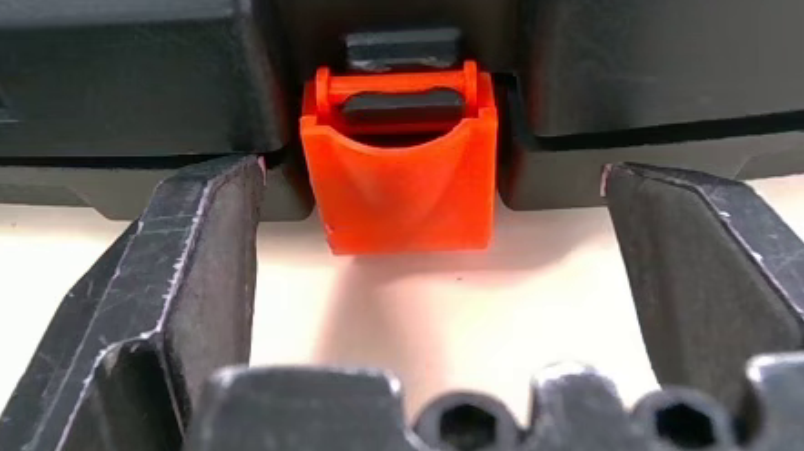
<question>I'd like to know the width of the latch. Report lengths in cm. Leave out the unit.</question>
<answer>2.7</answer>
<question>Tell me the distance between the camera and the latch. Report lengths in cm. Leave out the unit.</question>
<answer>10.2</answer>
